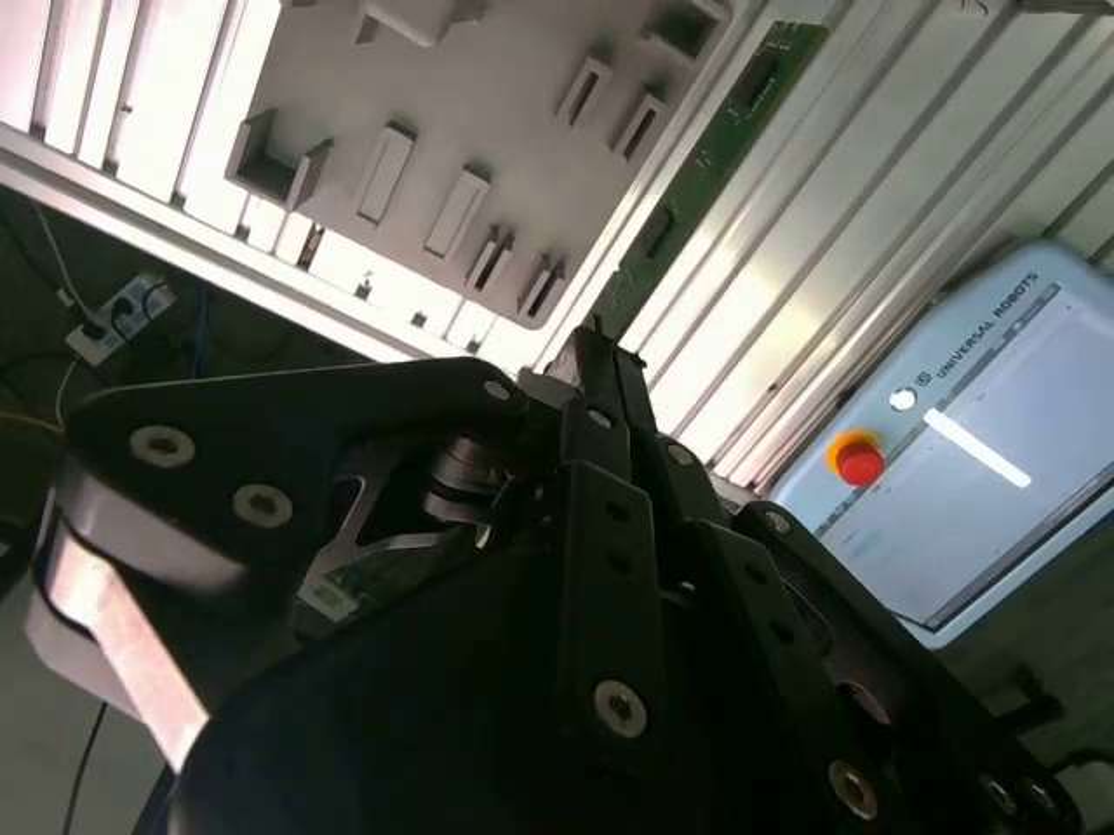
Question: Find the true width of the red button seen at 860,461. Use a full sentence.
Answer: The width of the red button seen at 860,461 is 1.1 inches.

